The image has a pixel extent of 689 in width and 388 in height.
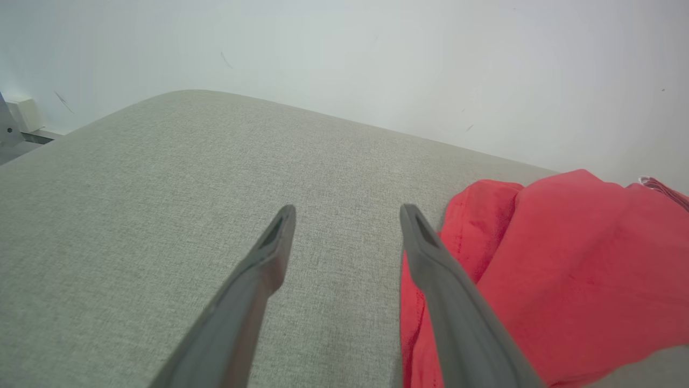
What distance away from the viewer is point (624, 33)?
48.9 centimetres

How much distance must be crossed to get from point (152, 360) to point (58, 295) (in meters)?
0.076

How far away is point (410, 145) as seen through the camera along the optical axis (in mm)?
399

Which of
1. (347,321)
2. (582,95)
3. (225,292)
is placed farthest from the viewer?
(582,95)

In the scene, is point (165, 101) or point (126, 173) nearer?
point (126, 173)

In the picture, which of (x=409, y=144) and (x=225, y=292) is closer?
(x=225, y=292)

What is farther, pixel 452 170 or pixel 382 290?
pixel 452 170

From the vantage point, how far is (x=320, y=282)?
0.611 ft

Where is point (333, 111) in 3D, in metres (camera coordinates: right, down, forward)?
(-0.028, -0.222, 0.611)

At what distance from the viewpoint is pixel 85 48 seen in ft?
1.842

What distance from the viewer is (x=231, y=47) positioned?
0.551m

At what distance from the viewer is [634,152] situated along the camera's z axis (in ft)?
2.020

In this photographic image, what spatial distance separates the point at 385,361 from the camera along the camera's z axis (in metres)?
0.159

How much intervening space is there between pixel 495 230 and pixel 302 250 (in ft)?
0.543

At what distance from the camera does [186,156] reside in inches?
10.40

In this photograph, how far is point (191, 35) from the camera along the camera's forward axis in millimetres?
542

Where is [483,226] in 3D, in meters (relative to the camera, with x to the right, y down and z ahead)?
(0.123, 0.019, 0.228)

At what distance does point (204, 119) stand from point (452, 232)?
330 millimetres

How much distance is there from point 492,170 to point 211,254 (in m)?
0.390

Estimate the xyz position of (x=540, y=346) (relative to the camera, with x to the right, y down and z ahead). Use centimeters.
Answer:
(12.5, 9.1, 16.0)

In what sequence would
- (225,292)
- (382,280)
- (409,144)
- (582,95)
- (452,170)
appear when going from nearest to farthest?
(225,292)
(382,280)
(452,170)
(409,144)
(582,95)

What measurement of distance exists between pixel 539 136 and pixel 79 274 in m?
0.816

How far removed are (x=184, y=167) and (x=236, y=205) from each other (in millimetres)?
77
